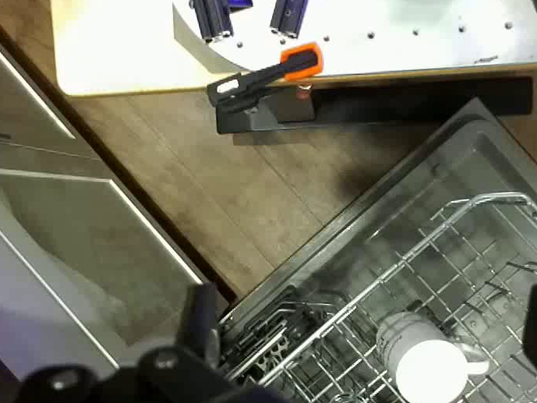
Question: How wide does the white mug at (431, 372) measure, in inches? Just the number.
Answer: 3.2

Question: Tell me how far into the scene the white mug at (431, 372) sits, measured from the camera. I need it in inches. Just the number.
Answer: 25.4

